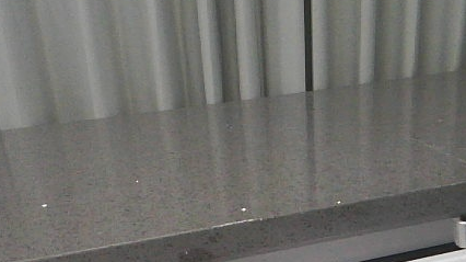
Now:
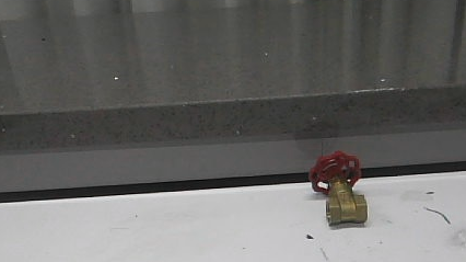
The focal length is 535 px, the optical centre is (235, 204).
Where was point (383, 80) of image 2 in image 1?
[244, 209]
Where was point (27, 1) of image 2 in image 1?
out of view
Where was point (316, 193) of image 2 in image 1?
out of view
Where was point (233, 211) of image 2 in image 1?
out of view
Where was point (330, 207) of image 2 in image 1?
out of view
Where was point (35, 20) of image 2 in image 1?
out of view
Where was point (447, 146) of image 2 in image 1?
[307, 259]
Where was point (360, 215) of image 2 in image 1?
out of view
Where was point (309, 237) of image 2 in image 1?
out of view
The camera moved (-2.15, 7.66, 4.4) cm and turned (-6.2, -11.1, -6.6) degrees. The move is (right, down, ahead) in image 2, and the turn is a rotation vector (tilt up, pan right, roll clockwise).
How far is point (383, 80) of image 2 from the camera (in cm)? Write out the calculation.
In image 1: (244, 209)
Lens distortion: small
With the camera's turn undone = (244, 209) rotated by (6.2, 11.1, 6.6) degrees = (352, 157)
Parallax in y = 157 − 80 = 77 px
Pixels from centre = 157 − 204 = -47 px
Depth = (focal length × move down − pixels from centre × move ahead) ÷ parallax = (535 × 7.66 − (-47) × 4.4) ÷ 77 = (4098.1 − (-206.8)) ÷ 77 = 4304.9 ÷ 77 = 55.9 cm
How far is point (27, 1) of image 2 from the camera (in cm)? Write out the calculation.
In image 1: out of view, so can't triangulate
Depth by eye ≈ 107.4 cm
